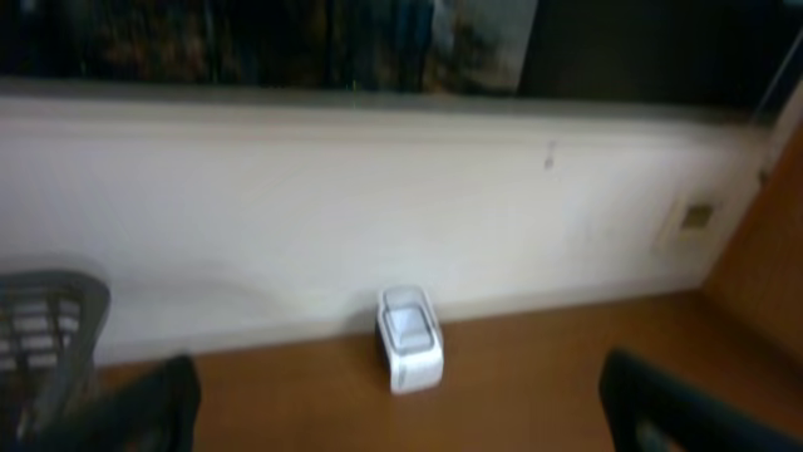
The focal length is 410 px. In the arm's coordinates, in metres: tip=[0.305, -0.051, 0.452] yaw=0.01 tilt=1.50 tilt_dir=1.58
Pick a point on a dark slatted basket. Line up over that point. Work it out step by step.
Dark slatted basket: pixel (54, 301)
Going straight down, the gripper lands: below the picture
Gap right in the picture ≈ -0.293 m
Gap up in the picture ≈ 0.214 m
Picture right, in the arm's axes = (cos(yaw), sin(yaw)) = (cos(0.01), sin(0.01)) = (1.000, 0.010)
Picture up, in the arm's axes = (-sin(yaw), cos(yaw)) = (-0.010, 1.000)
Move = gap right × picture right + gap up × picture up = -0.293 × (1.000, 0.010) + 0.214 × (-0.010, 1.000) = (-0.295, 0.211) m
Target = tip + move = (0.305, -0.051) + (-0.295, 0.211) = (0.010, 0.160) m
Distance to move = √((-0.295)² + 0.211²) = 0.363 m
Lined up before moving (within 0.02 m)? 0.363 ≥ 0.02, so no
